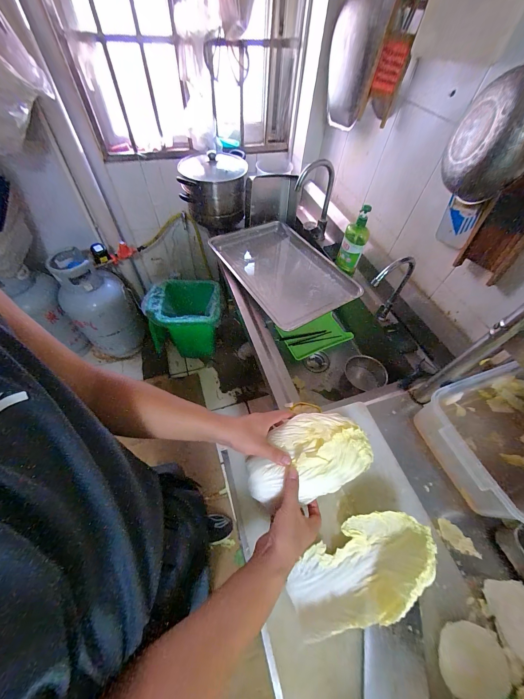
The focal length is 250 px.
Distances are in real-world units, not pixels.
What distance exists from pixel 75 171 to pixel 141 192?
28.3 cm

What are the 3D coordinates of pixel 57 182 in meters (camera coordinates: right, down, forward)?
(-0.998, -0.812, 1.234)

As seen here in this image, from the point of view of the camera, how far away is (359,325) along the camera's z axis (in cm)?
105.2

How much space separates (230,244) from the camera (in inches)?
45.29

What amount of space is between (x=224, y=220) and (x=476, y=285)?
101.0 cm

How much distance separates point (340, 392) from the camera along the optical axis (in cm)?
98.1

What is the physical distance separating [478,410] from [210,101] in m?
1.572

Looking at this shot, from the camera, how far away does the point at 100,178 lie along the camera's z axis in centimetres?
128.0

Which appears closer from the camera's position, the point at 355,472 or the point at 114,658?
the point at 114,658

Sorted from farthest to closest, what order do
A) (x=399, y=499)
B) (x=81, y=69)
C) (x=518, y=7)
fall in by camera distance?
(x=81, y=69) → (x=518, y=7) → (x=399, y=499)

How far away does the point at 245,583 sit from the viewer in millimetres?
322

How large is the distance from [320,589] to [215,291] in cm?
137.4

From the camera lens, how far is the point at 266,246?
3.913ft

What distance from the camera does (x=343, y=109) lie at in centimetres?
99.6

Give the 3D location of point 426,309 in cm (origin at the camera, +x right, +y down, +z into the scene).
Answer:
(58.0, -14.1, 89.6)

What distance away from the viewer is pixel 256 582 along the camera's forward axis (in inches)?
12.69

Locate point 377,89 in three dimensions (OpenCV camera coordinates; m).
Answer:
(0.392, -0.883, 0.862)

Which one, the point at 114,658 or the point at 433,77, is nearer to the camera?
the point at 114,658

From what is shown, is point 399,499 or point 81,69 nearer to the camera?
point 399,499

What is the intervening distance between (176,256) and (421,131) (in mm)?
1400

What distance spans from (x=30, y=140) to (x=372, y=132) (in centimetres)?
140.7

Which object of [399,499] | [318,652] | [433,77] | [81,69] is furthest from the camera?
[81,69]

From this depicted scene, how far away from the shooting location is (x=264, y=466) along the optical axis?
0.443m
